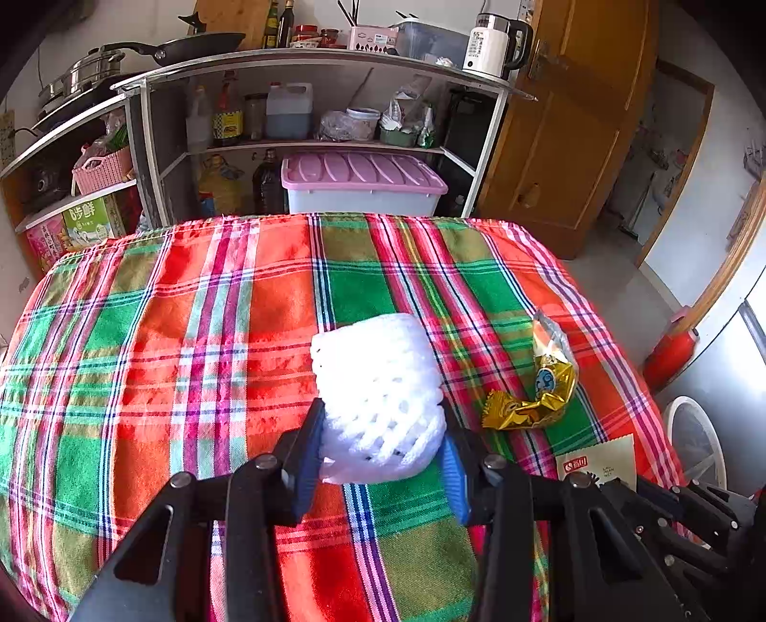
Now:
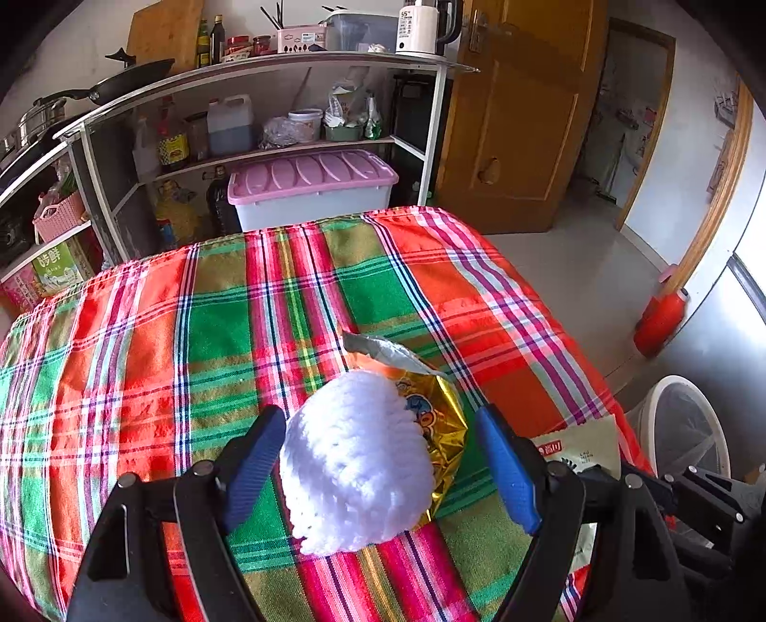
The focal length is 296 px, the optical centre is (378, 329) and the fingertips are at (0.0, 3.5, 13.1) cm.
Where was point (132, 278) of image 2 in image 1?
[239, 232]
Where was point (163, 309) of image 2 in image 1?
[293, 267]
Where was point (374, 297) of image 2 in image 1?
[490, 292]
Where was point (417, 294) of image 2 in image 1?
[522, 295]
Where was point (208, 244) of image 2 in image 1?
[328, 216]
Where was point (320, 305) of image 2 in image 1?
[450, 291]
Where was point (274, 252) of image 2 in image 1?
[398, 237]
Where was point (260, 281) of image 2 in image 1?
[391, 260]
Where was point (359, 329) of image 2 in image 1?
[487, 316]
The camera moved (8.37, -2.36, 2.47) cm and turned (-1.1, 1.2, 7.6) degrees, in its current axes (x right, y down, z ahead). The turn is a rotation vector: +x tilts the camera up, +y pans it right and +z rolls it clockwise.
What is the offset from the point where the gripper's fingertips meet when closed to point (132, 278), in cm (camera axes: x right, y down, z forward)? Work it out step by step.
Match in image 1: (239, 232)
Lens distortion: too large to triangulate
Depth ≈ 18.7 cm
Right of the camera ≈ -21.3 cm
Down from the camera ≈ -4.4 cm
Offset = (right, down, depth) - fingertips = (-21.3, -4.4, 18.7) - (0.0, 3.5, 13.1) = (-21.3, -7.9, 5.6) cm
Would closing now pinch that exact spot? no
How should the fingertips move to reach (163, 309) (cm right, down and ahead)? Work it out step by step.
Match in image 1: (293, 267)
Lens distortion: too large to triangulate
Depth ≈ 16.7 cm
Right of the camera ≈ -15.2 cm
Down from the camera ≈ -1.4 cm
Offset = (right, down, depth) - fingertips = (-15.2, -1.4, 16.7) - (0.0, 3.5, 13.1) = (-15.2, -4.9, 3.6) cm
Would closing now pinch that exact spot? no
